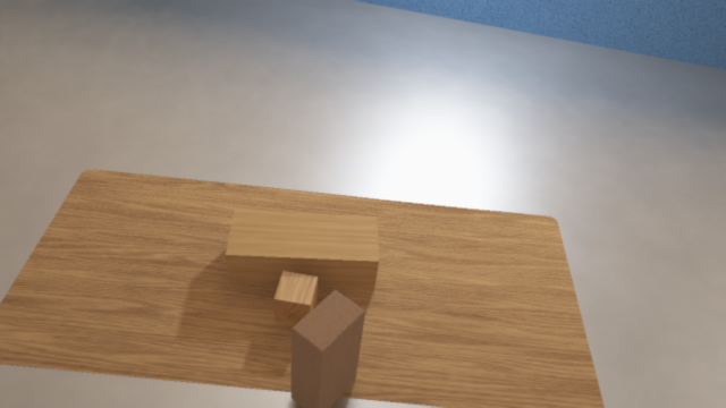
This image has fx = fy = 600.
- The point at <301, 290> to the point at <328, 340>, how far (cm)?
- approximately 11.7cm
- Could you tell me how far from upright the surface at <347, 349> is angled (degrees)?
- approximately 0°
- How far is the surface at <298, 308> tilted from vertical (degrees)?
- approximately 1°
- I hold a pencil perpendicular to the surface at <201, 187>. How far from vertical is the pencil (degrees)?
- approximately 0°
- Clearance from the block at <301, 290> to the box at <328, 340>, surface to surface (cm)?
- approximately 3.8cm
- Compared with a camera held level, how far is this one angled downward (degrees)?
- approximately 43°
